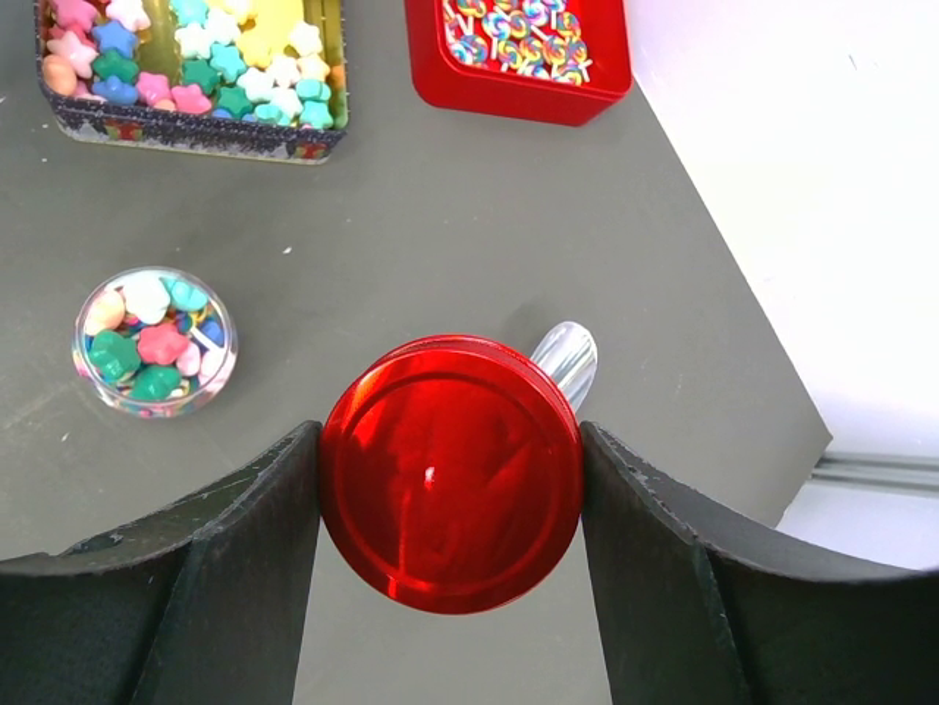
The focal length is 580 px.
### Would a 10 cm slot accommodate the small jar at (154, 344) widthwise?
yep

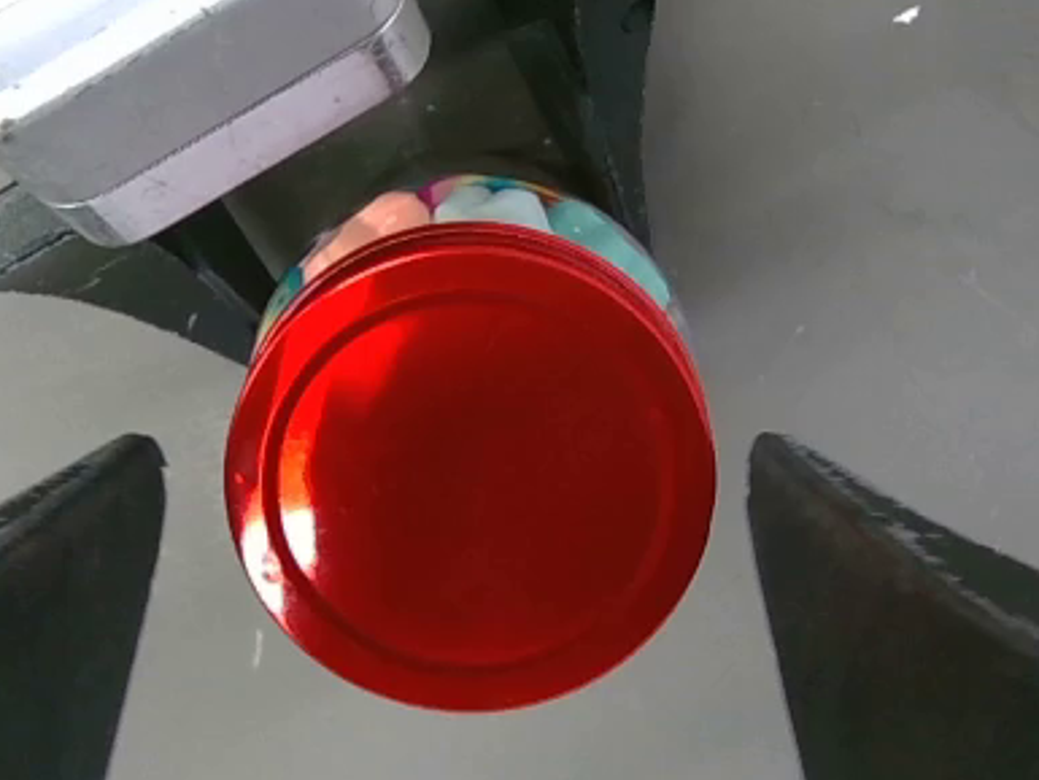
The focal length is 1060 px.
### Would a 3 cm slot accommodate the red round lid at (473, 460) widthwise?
nope

